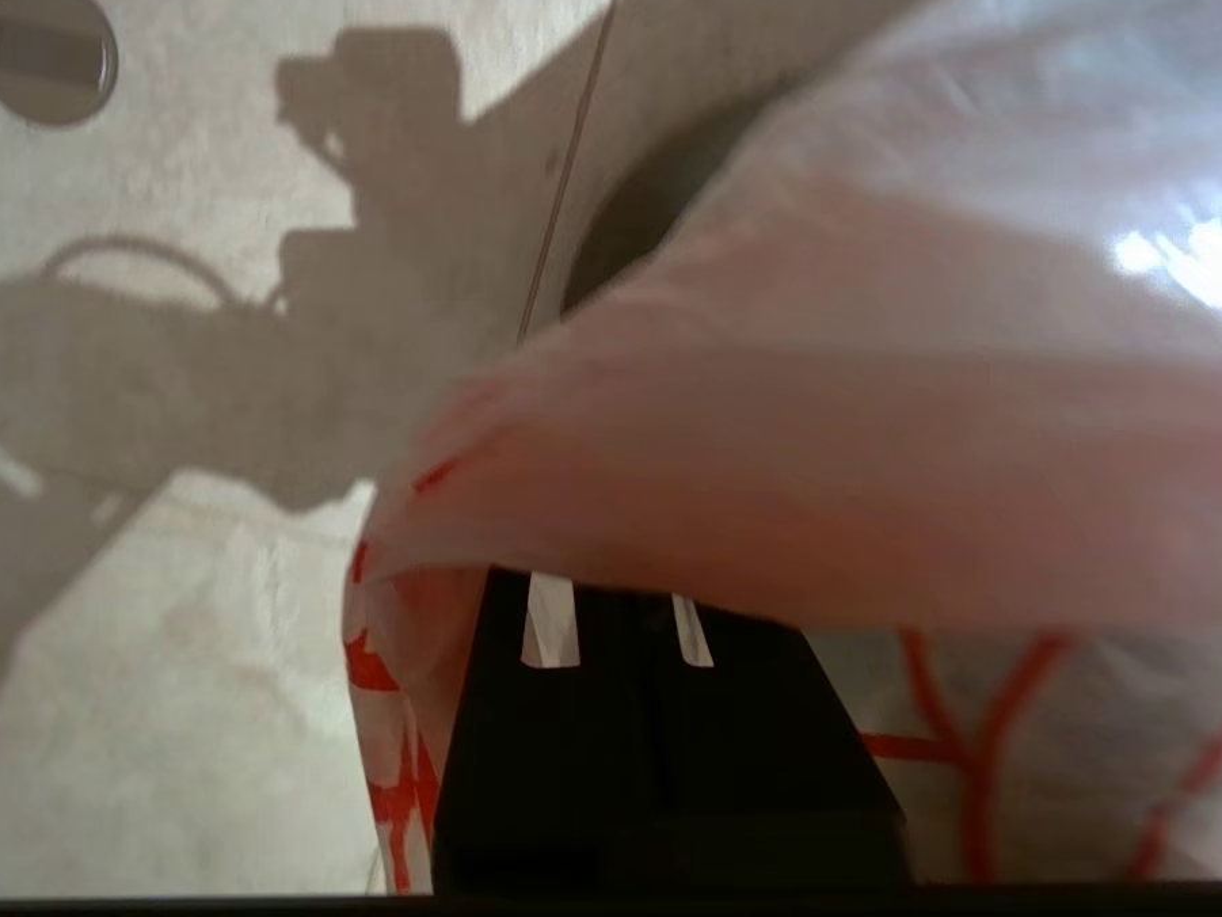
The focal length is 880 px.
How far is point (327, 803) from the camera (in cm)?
46.5
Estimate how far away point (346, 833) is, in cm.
47.0
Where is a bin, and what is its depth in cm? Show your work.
Pixel: (659, 205)
Opposite edges: (563, 299), (740, 94)
Span in pixels = sqrt((740 - 563)^2 + (299 - 94)^2) = 271 px
Actual span: about 11.3 cm
Depth = focal length * actual span / span in pixels = 880 * 11.3 / 271 = 36.7 cm
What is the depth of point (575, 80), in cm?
36.6
